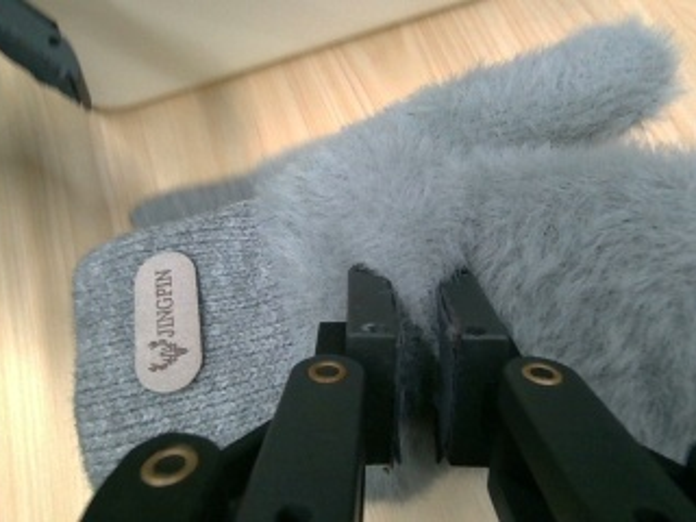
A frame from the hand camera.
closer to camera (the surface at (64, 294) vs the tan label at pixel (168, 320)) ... The tan label at pixel (168, 320).
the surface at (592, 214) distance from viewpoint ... 11cm.
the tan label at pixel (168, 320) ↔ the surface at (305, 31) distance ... 20cm.
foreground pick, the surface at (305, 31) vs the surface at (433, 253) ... The surface at (433, 253).
